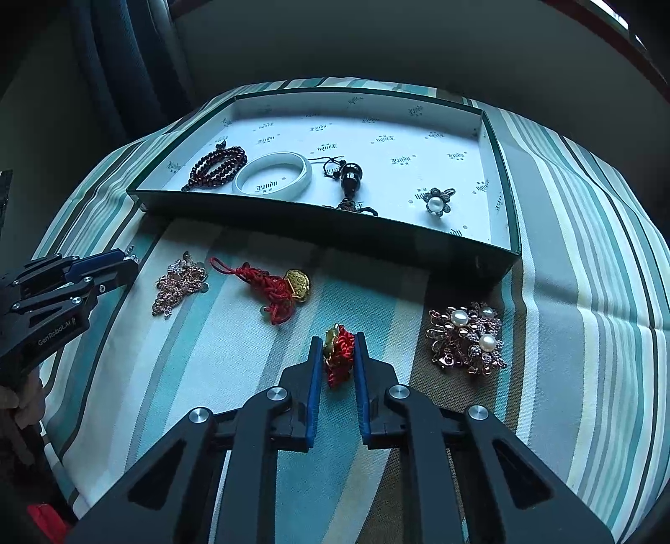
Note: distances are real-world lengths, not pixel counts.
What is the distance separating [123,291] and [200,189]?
0.392 ft

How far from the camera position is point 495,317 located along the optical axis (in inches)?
5.02

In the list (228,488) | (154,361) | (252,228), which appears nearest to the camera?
(228,488)

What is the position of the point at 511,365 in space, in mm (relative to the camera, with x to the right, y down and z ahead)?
(97, 47, 113)

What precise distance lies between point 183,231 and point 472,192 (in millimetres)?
242

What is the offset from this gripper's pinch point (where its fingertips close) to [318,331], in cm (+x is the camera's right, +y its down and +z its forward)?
(-1.1, -0.9, 0.7)

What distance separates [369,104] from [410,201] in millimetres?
162

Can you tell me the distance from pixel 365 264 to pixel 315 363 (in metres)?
0.076

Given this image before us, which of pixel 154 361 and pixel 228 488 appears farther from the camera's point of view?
pixel 154 361

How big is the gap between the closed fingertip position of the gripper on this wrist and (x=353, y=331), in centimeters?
1.3

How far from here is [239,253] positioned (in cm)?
16.7

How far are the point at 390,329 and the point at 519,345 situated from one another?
0.079 m

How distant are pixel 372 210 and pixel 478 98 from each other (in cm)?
46.4

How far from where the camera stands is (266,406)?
70mm

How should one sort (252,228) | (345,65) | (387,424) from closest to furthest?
(387,424) → (252,228) → (345,65)

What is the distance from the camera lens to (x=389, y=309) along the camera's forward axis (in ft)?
0.454

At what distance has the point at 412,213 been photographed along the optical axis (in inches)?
6.74

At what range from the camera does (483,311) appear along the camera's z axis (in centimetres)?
12.3

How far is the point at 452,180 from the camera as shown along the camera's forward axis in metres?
0.188

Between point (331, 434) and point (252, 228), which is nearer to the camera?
point (331, 434)

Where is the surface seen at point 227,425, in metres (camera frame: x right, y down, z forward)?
(-0.035, 0.046, 0.066)

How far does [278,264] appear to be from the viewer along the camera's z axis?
0.159 metres

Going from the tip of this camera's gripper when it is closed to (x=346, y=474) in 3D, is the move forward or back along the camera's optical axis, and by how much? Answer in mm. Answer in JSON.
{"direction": "back", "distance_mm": 32}

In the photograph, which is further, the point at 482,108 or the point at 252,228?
the point at 482,108

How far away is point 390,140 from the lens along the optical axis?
0.224 m

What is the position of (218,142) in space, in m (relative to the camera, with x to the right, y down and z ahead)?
(-0.148, -0.173, 0.260)

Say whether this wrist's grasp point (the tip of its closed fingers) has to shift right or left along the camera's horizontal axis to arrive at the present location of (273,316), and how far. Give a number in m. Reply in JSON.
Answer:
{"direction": "left", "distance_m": 0.035}
